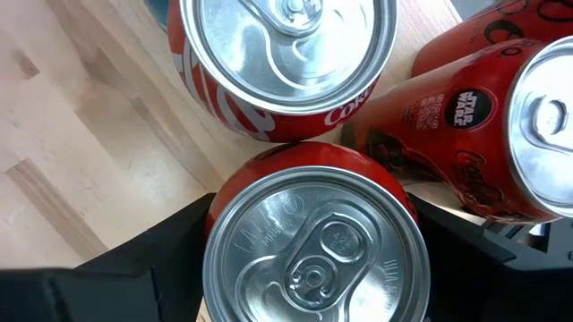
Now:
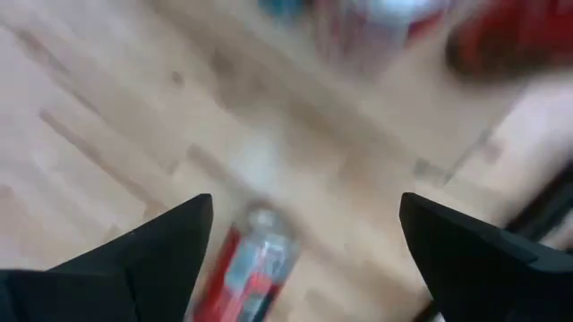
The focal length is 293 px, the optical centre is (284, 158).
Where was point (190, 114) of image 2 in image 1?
[32, 117]
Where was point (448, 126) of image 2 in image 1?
hidden
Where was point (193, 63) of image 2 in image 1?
[57, 55]
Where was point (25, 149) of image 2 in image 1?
out of view
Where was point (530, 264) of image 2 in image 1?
on the gripper
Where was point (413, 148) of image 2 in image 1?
hidden
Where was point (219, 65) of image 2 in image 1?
[94, 68]
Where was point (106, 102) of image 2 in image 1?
out of view
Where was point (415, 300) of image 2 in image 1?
out of view
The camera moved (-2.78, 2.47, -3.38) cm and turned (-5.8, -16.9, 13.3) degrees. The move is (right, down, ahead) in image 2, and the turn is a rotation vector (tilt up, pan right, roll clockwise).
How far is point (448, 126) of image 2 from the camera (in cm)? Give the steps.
Match in image 1: hidden, so can't triangulate
Depth by eye: about 26.2 cm
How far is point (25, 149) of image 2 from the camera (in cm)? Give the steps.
Match in image 1: out of view, so can't triangulate
Depth by eye: about 31.5 cm
